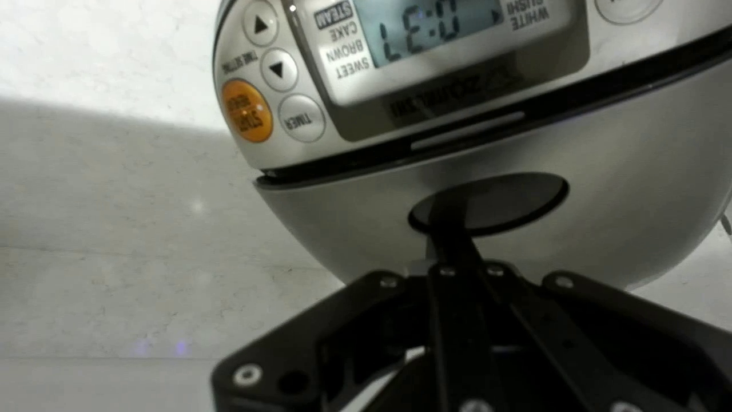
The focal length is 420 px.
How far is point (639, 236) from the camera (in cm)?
18.5
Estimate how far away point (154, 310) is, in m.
0.64
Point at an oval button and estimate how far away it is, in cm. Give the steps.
Location: (247, 113)
Edge pixels: (234, 79), (260, 142)
Size in the image = sqrt((260 - 234)^2 + (142 - 79)^2) = 68 px
Actual size ≈ 2.6 cm
Depth = focal length * actual size / size in the image = 420 * 2.6 / 68 = 16.1 cm
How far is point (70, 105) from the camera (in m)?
0.38
